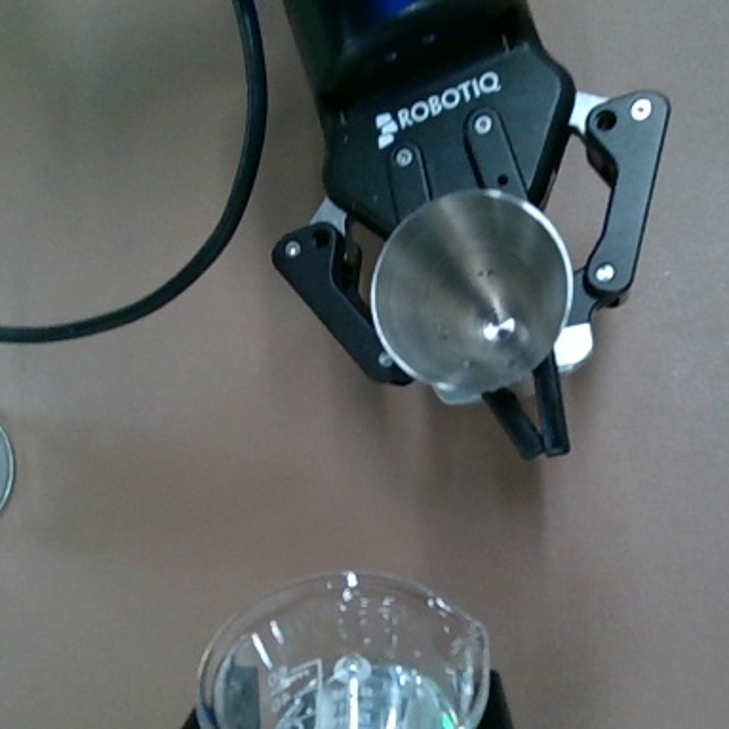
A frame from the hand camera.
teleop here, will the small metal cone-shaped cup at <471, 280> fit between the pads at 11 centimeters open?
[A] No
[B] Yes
B
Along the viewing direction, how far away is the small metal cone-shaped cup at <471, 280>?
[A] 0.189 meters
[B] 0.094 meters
A
